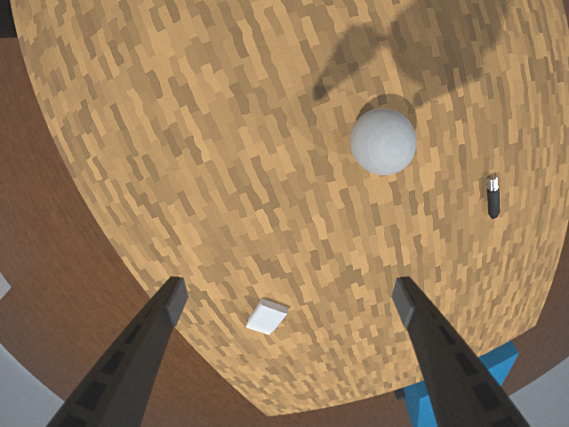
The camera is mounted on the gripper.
A string stretched from the spot at pixel x=65, y=245 to the ball located at x=383, y=141 would measure 1675 mm.
The depth of the spot at pixel x=176, y=247 is 297 mm.
Measured in 3D, the distance from the spot at pixel x=484, y=146 to the spot at pixel x=565, y=170 is 189 mm.
Seen from the camera, the spot at pixel x=424, y=393 lies at a depth of 756 mm.
The Euclidean distance from the spot at pixel x=529, y=238 to the plug located at x=267, y=317 measures 400 mm.
